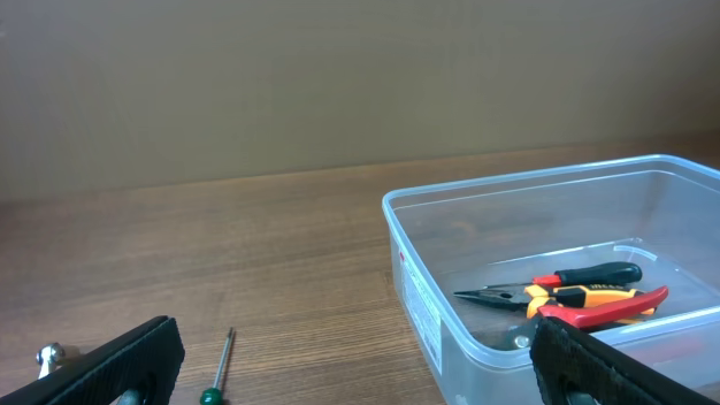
How much farther than the point at <140, 285> is the point at <706, 163> from the camera? Round it. -> 21 centimetres
Estimate how far the point at <257, 247> lies from the point at <140, 285> in the physical scene. Round it. -> 12 centimetres
Of the point at <288, 151> and the point at <257, 247>, which one is farther from the camera? -> the point at <288, 151>
How much distance separates the camera from the point at <436, 51>? Round it. -> 57 centimetres
Along the viewing direction, how far away is the point at <572, 374>? Round it. -> 8 centimetres
